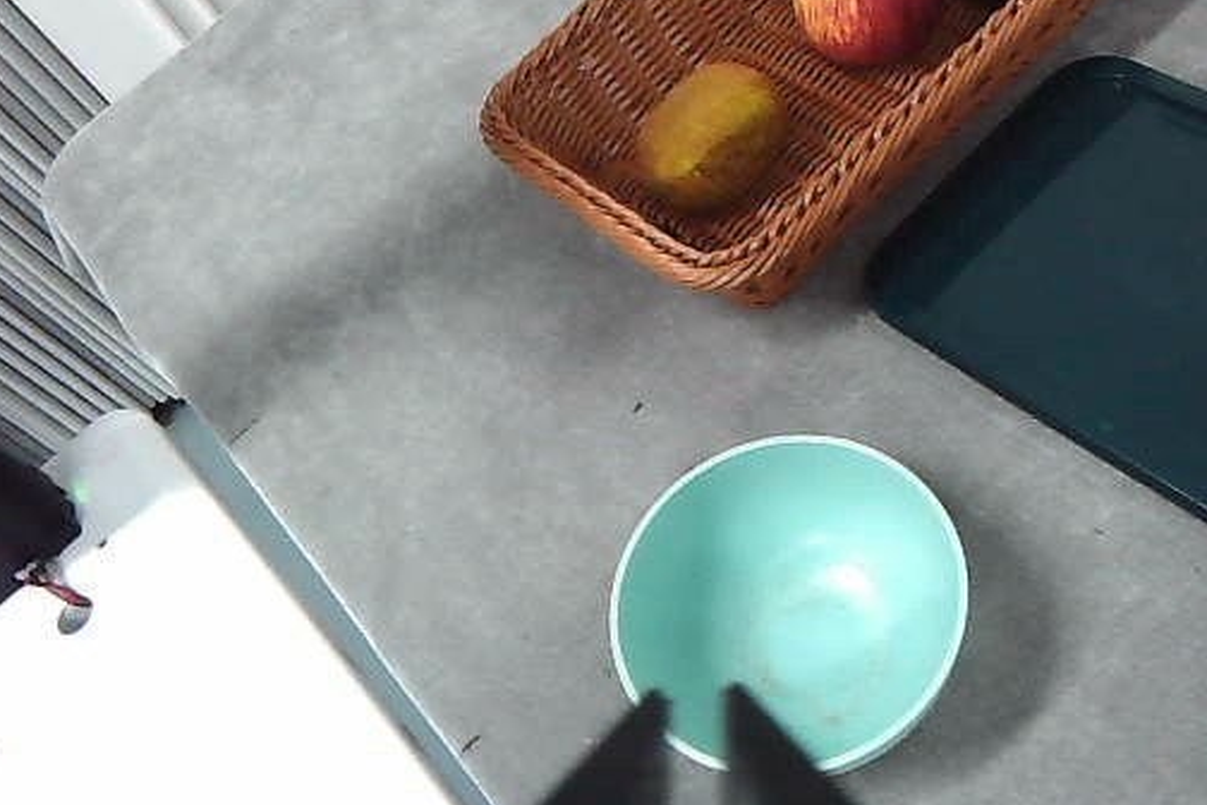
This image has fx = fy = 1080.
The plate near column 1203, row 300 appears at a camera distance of 416mm.
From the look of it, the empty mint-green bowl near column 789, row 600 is 411mm from the camera.
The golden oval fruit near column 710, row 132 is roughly 72mm across.
